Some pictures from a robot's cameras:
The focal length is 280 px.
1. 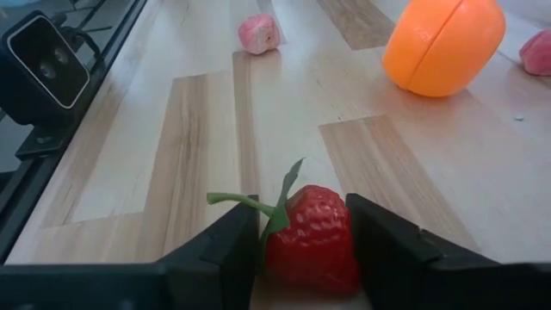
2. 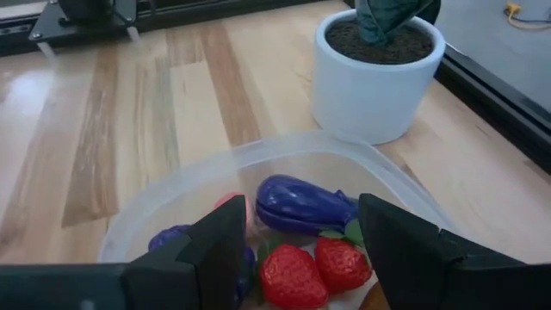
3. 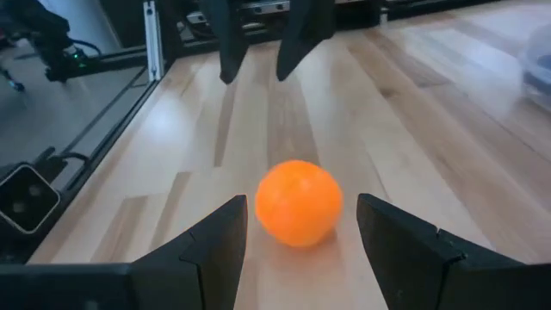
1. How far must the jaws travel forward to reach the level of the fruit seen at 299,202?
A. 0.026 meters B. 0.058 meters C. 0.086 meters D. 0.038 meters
D. 0.038 meters
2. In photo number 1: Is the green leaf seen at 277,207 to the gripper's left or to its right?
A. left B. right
A. left
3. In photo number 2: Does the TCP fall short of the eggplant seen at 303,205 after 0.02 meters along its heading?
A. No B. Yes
B. Yes
